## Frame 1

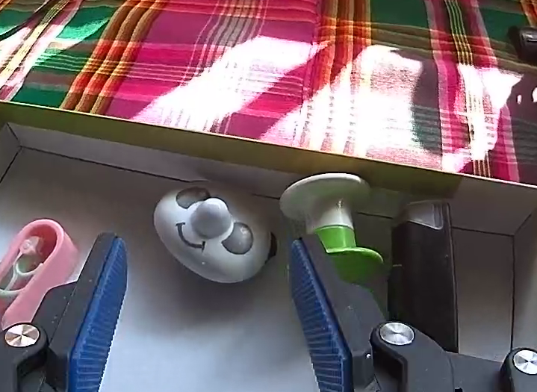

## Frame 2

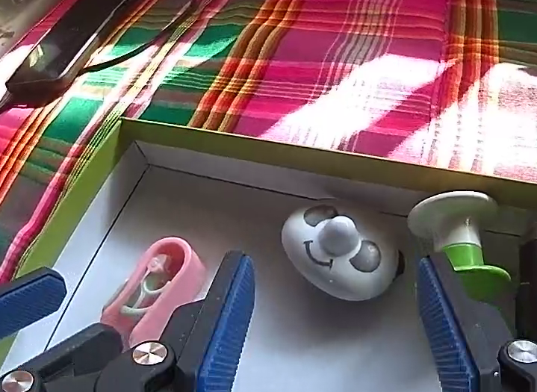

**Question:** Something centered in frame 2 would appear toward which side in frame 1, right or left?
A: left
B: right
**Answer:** A

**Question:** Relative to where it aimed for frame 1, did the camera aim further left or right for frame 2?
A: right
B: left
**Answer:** B

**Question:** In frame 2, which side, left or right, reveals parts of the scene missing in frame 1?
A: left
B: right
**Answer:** A

